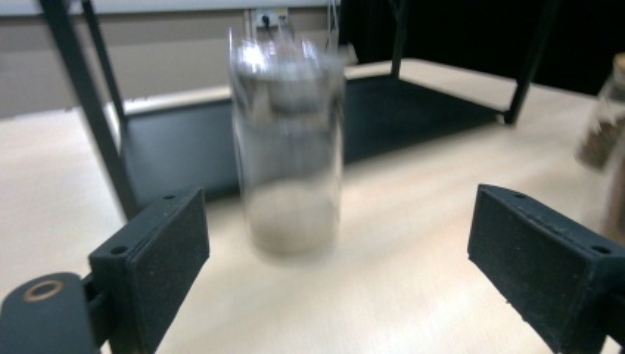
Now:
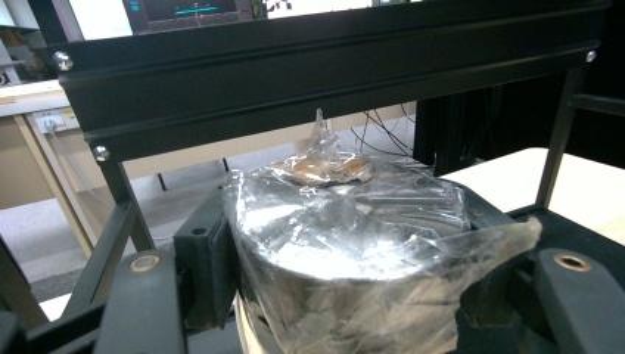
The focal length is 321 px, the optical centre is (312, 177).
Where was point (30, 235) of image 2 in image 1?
out of view
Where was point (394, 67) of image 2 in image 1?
out of view
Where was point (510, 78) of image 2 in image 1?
out of view
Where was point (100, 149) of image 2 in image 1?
out of view
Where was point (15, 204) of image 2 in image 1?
out of view
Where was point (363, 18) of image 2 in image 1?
out of view
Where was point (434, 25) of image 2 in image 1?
out of view
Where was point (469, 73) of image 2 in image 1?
out of view
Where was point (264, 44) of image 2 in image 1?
out of view
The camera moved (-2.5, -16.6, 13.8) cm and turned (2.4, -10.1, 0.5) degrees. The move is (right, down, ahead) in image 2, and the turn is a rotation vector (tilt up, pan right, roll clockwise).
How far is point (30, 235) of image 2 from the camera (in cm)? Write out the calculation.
In image 1: out of view, so can't triangulate
Depth by eye ≈ 170.1 cm
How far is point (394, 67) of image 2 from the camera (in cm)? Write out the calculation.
In image 1: out of view, so can't triangulate
Depth by eye ≈ 22.3 cm
